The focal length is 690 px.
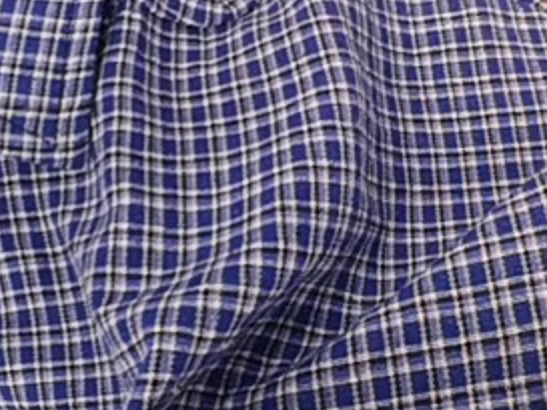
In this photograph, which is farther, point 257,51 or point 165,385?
point 257,51

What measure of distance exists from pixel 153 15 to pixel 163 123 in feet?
0.09

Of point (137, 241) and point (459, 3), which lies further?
point (459, 3)

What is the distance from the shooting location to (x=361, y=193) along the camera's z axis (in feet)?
0.45

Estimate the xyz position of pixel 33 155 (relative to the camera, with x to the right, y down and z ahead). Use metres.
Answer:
(-0.053, -0.011, 0.145)

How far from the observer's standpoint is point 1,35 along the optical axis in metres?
0.14

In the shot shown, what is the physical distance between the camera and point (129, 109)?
0.15 meters

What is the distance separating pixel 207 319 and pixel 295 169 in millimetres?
34

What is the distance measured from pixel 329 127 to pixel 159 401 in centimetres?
6.3

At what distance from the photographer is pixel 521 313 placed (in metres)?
0.12

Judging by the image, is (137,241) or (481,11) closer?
(137,241)

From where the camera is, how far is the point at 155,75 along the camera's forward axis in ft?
0.50

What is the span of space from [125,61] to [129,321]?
2.28 inches

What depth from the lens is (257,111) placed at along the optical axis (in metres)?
0.14

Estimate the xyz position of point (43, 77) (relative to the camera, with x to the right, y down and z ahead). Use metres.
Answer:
(-0.050, -0.028, 0.143)

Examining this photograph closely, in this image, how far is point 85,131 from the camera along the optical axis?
147 mm

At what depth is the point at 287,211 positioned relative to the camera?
13.5 centimetres

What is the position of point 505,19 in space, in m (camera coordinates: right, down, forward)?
(0.059, -0.045, 0.161)

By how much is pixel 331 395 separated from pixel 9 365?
72 mm

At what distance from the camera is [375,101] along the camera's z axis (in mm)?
151

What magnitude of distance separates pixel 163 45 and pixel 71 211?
0.146ft
